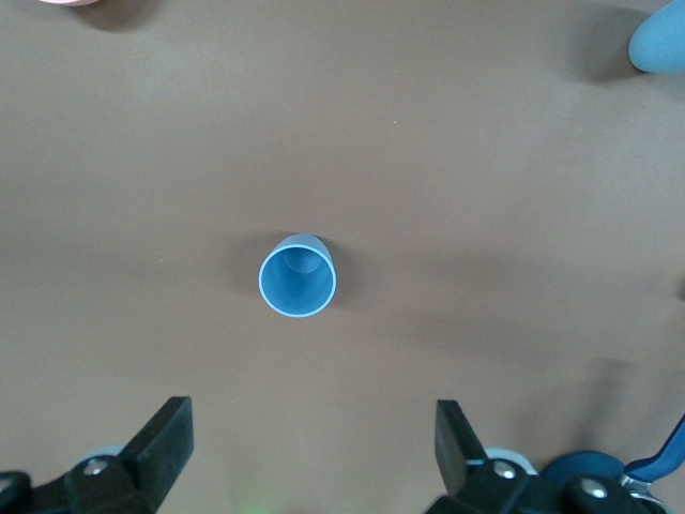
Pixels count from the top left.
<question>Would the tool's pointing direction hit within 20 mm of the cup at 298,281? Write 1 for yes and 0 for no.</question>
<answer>0</answer>
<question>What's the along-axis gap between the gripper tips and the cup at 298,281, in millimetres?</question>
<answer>~348 mm</answer>
